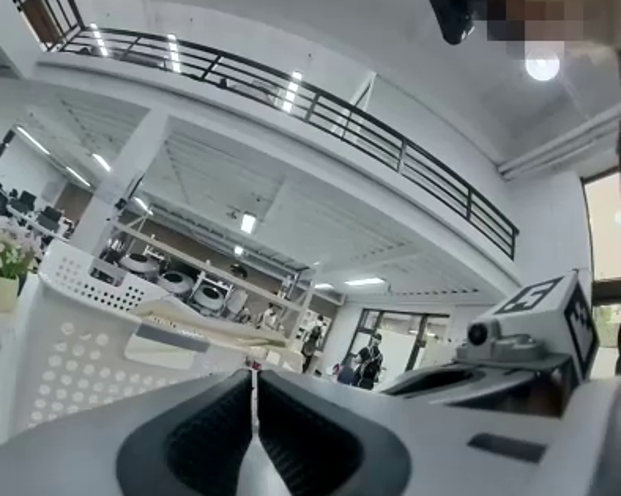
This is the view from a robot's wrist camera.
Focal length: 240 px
depth of pixel 380,90 relative to the container at 76,344, how much more

11.0 ft

what is distance of pixel 232,307 to the camera

8.5 ft

distance camera pixel 115,222

5.6 ft

Tell me how far into the scene pixel 130,88 sits, measured from the camera.

6.0 ft

what depth is pixel 175,191 at

13.7 ft

What's the z-distance of pixel 230,175 from the camera?

10.9 ft

Compute the norm of the vector from the container at 76,344 to pixel 380,90.

14.4 ft

